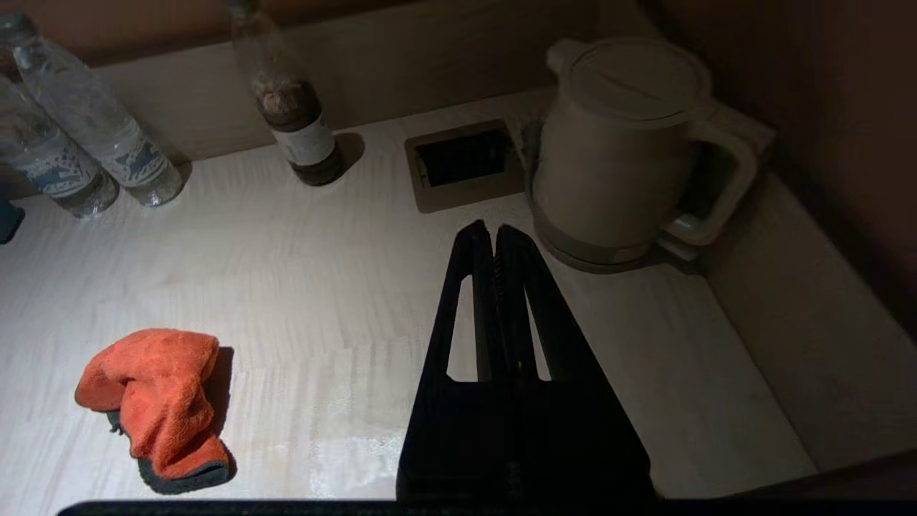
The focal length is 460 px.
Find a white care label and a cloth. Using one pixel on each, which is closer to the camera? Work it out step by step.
White care label: pixel (306, 144), depth: about 53.2 cm
Cloth: pixel (141, 382), depth: about 41.3 cm
Compare the depths: 41.3 < 53.2
Closer: cloth
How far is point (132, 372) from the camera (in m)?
0.413
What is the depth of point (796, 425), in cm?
39.0
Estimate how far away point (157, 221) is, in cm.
58.0
